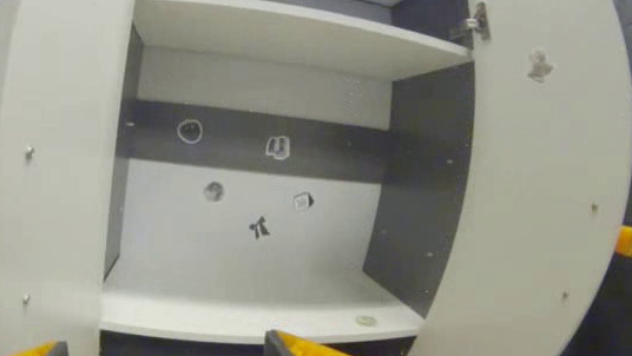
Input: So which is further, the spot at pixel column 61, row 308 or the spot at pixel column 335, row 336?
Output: The spot at pixel column 335, row 336 is the more distant one.
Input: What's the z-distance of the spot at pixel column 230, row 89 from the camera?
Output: It's about 0.670 m away.
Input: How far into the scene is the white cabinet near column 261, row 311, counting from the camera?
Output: Around 0.541 m.
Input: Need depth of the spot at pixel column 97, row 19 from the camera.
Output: Around 0.239 m.
